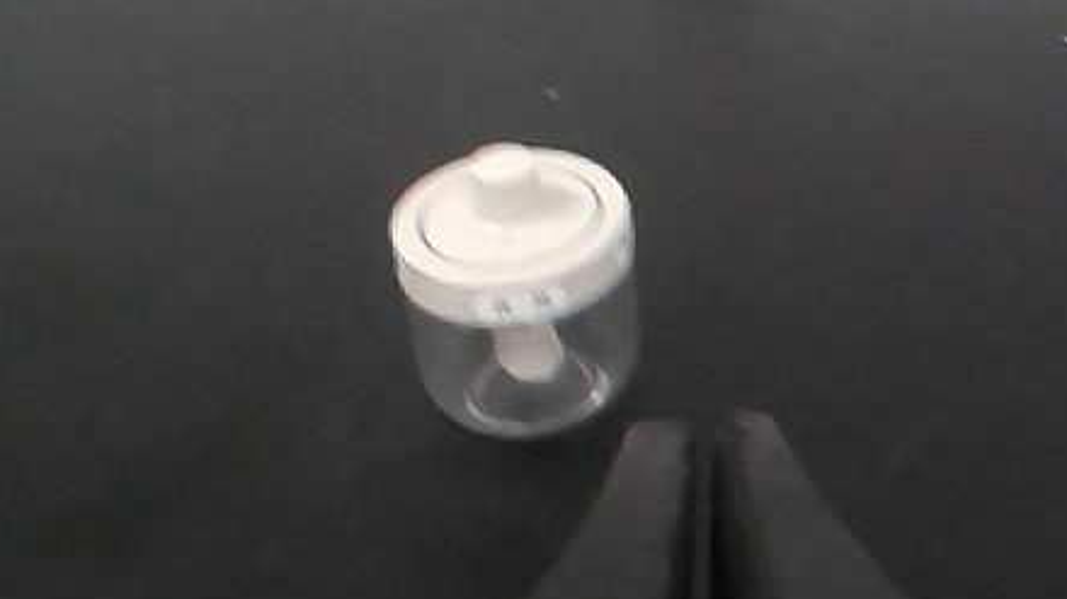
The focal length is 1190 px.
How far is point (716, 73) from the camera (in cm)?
65.2
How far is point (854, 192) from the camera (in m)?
0.56
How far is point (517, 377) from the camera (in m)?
0.41
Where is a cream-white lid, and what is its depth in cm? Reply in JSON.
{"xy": [515, 234], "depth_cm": 39.7}
